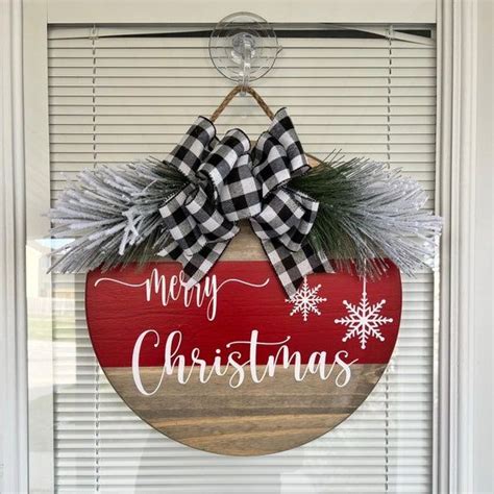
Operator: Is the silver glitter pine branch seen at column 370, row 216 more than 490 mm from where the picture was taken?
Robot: Yes
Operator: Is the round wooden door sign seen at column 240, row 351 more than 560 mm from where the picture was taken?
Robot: Yes
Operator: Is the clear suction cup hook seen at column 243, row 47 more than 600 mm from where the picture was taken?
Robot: Yes
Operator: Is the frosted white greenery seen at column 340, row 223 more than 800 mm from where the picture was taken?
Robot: Yes
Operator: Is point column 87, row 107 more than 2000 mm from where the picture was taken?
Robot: No
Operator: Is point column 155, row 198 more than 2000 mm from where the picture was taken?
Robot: No
